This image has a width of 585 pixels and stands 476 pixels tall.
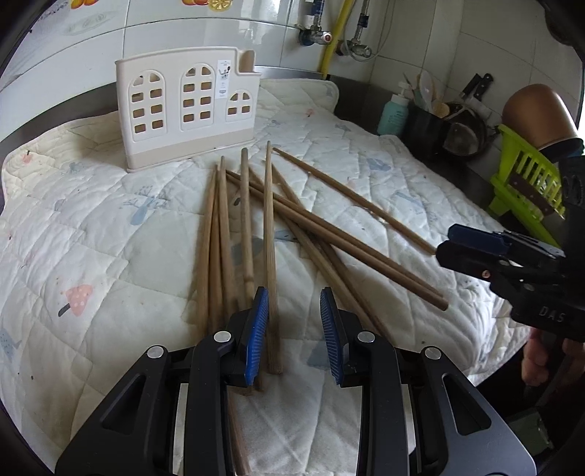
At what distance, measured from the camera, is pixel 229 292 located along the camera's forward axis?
0.13 metres

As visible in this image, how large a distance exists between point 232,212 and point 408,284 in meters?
0.15

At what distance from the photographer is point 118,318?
4.00 inches

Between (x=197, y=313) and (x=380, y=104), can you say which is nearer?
(x=197, y=313)

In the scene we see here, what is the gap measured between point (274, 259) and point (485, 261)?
0.464ft

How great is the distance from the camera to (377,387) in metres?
0.05

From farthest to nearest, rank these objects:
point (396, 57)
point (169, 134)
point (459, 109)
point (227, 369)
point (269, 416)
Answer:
1. point (396, 57)
2. point (459, 109)
3. point (169, 134)
4. point (269, 416)
5. point (227, 369)

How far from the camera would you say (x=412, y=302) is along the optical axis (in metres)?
0.15

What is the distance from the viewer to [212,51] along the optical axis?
17.8 cm

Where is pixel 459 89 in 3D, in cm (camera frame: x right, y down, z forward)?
(55.4, -49.3, 47.8)

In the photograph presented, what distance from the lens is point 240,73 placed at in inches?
8.82

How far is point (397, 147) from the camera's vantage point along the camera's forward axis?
39.7 centimetres

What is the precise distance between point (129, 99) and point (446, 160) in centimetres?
67.8

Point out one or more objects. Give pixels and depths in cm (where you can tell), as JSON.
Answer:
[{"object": "cream utensil holder", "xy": [186, 109], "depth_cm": 21.3}, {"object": "white quilted mat", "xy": [91, 238]}, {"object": "lime-green rack", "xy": [527, 175]}]

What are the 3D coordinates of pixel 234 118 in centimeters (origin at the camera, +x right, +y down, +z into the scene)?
(-8.1, -15.9, 26.8)

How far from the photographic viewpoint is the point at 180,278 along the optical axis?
13.4cm

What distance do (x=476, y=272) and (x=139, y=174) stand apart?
330 mm
